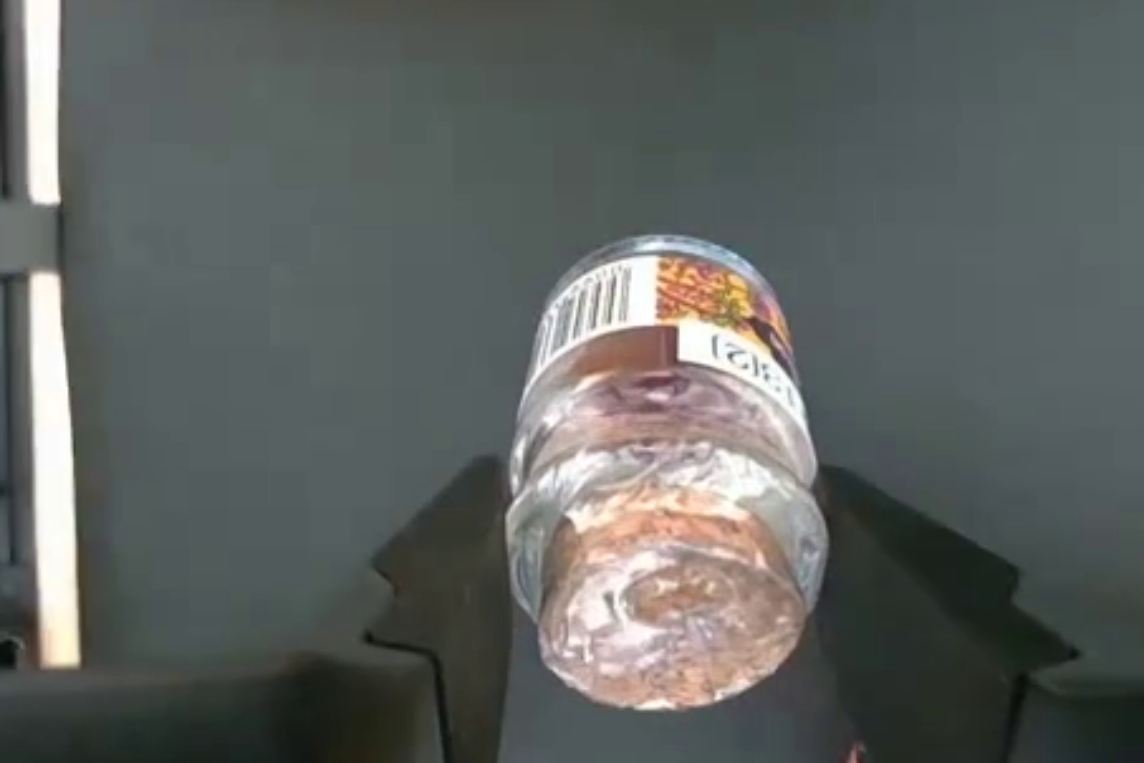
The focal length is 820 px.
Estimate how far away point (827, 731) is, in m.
0.232
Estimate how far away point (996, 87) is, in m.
0.223
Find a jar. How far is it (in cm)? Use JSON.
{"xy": [670, 541], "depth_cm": 8.2}
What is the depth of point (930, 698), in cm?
7.4
